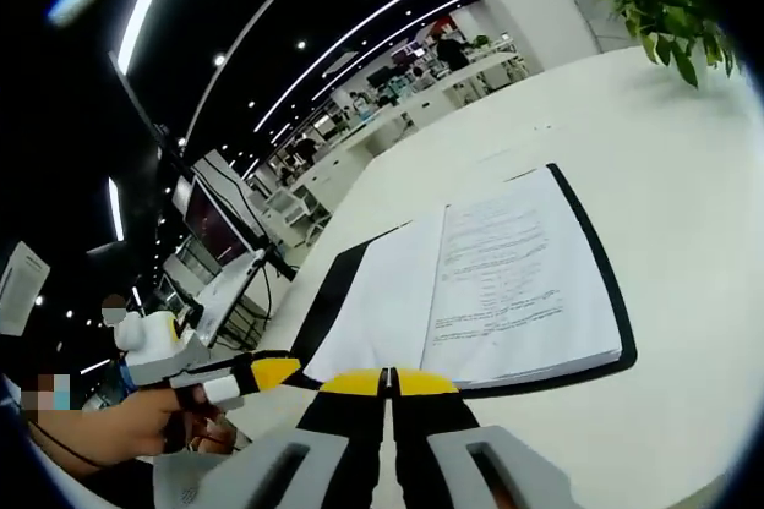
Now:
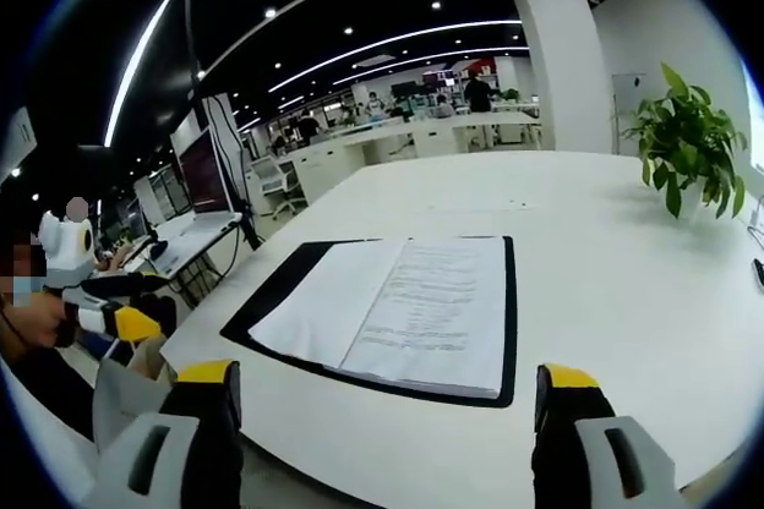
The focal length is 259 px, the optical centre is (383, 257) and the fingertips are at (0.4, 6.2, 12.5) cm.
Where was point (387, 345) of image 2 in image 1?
[467, 338]
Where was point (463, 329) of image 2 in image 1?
[551, 285]
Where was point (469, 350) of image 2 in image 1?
[569, 308]
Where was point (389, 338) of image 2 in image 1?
[467, 327]
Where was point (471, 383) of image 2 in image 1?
[588, 351]
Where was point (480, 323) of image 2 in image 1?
[568, 270]
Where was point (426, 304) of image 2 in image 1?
[495, 270]
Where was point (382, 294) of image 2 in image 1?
[440, 276]
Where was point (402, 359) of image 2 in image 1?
[491, 349]
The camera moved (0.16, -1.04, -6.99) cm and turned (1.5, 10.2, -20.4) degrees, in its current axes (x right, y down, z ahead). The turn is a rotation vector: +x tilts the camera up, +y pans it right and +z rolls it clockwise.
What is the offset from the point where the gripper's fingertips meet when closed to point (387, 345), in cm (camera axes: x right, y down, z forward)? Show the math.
Same point in image 1: (467, 338)
Lens distortion: too large to triangulate
Estimated depth ≈ 29.9 cm
Right of the camera ≈ 0.5 cm
Down from the camera ≈ 10.6 cm
Offset = (right, down, depth) - fingertips = (0.5, 10.6, 29.9) - (0.4, 6.2, 12.5) = (0.1, 4.4, 17.4) cm
If I closed now, would that point be between the fingertips? no
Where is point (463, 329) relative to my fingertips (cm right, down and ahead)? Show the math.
Same point in image 1: (551, 285)
Lens distortion: too large to triangulate
Estimated depth ≈ 28.9 cm
Right of the camera ≈ 9.5 cm
Down from the camera ≈ 8.5 cm
Offset = (right, down, depth) - fingertips = (9.5, 8.5, 28.9) - (0.4, 6.2, 12.5) = (9.1, 2.3, 16.4) cm
If I closed now, would that point be between the fingertips? no
